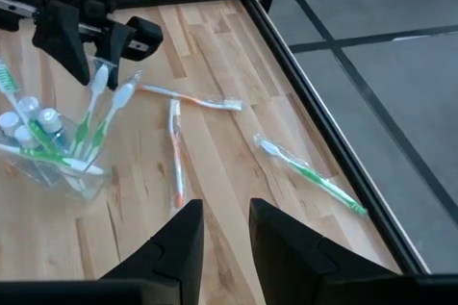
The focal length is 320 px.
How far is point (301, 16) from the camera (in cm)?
208.5
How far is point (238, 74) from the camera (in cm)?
57.3
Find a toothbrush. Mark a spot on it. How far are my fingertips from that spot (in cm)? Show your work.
Where the fingertips would meet: at (232, 216), depth ≈ 10.9 cm
Toothbrush: at (275, 150), depth ≈ 49.0 cm
Forward = object depth - fingertip depth = 49.0 - 10.9 = 38.1 cm
Right of the fingertips ≈ 10.5 cm
Down from the fingertips ≈ -3.7 cm
Straight-line distance = √(forward² + right² + down²) = √(38.1² + 10.5² + (-3.7)²) = 39.7 cm
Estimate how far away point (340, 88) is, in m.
1.793
